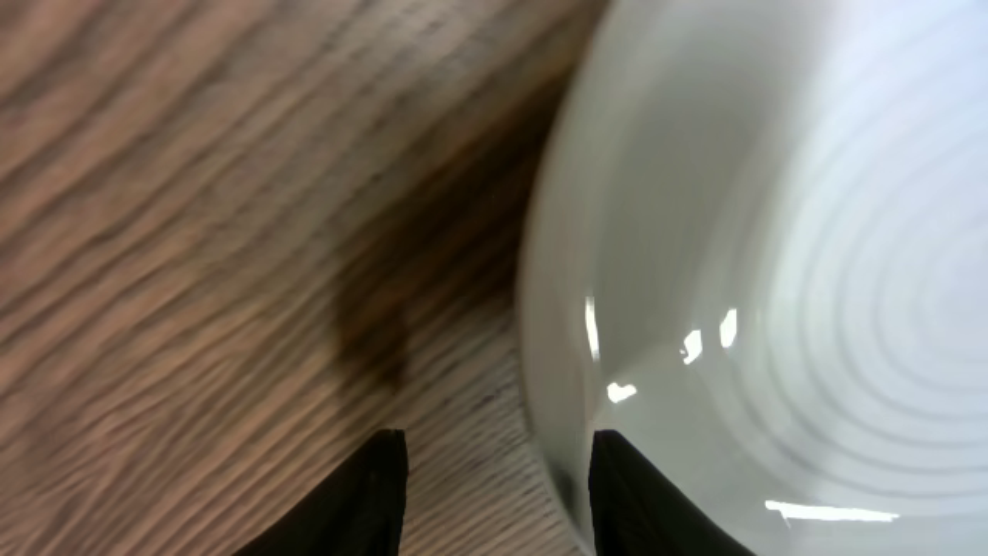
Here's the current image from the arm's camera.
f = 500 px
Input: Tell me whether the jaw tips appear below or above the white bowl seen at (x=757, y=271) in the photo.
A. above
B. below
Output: B.
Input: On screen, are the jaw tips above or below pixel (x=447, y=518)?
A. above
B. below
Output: A.
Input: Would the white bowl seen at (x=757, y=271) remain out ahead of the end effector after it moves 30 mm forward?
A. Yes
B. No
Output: B.
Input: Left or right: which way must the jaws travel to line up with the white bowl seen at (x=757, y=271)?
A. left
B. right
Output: B.
